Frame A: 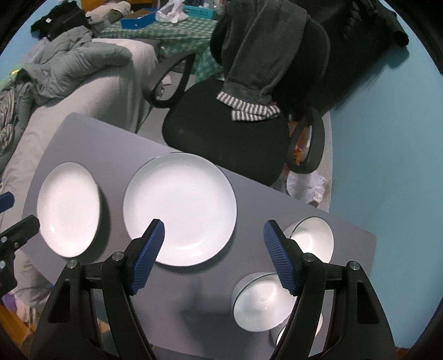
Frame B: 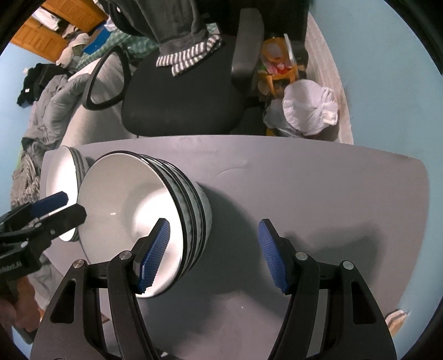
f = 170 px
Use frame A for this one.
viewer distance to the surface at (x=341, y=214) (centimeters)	56
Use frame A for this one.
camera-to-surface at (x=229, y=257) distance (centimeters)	27
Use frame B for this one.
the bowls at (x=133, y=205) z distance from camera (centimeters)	15
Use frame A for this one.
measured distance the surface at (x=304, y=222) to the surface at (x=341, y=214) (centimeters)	49
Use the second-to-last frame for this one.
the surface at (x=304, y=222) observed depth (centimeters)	26
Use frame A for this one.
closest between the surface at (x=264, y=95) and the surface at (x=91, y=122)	surface at (x=91, y=122)
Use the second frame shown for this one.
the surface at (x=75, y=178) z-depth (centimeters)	19
